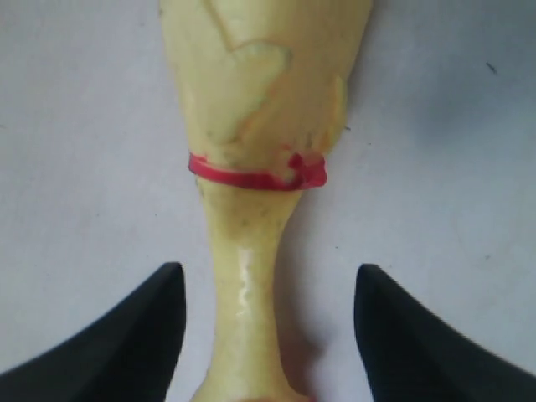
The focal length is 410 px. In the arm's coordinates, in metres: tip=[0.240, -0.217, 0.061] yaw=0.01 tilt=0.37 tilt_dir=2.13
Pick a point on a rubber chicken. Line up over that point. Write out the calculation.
Rubber chicken: pixel (261, 67)
Spot straight below the gripper: (300, 244)
Gap right in the image ≈ -0.003 m
Gap up in the image ≈ 0.064 m
Image right, in the arm's axes = (cos(yaw), sin(yaw)) = (cos(0.01), sin(0.01)) = (1.000, 0.010)
Image up, in the arm's axes = (-sin(yaw), cos(yaw)) = (-0.010, 1.000)
Move = gap right × image right + gap up × image up = -0.003 × (1.000, 0.010) + 0.064 × (-0.010, 1.000) = (-0.004, 0.064) m
New position = tip + move = (0.240, -0.217) + (-0.004, 0.064) = (0.236, -0.153) m
Length of the move = √((-0.004)² + 0.064²) = 0.064 m
Lined up before moving (within 0.02 m)? 0.064 ≥ 0.02, so no
